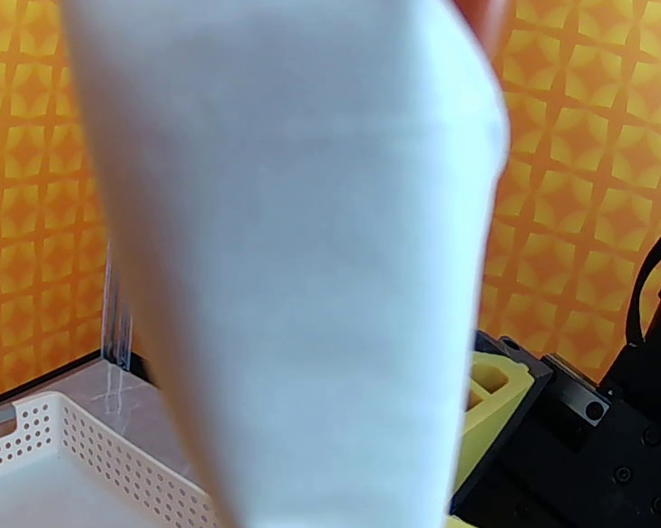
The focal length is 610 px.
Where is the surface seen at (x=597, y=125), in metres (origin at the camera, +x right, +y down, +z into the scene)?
(0.299, -0.150, 0.619)

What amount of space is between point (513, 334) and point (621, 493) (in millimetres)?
564

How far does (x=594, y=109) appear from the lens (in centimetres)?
61.7

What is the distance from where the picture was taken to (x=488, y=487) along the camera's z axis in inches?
7.28

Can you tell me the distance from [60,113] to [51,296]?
25.5 centimetres

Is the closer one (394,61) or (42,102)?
(394,61)

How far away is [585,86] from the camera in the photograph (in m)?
0.615

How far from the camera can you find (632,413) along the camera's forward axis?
0.159 meters

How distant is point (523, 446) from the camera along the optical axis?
0.593ft

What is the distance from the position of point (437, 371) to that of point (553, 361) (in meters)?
0.149

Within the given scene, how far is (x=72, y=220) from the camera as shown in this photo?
785 millimetres

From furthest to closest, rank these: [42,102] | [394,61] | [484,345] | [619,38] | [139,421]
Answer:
[139,421]
[42,102]
[619,38]
[484,345]
[394,61]

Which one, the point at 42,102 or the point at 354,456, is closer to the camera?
the point at 354,456

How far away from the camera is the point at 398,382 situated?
0.048 meters

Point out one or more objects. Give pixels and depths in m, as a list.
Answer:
- napkin (277, 182): 0.042 m

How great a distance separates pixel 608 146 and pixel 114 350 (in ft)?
2.544

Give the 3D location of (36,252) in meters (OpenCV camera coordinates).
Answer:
(-0.386, -0.009, 0.733)

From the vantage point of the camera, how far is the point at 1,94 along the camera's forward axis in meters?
0.601
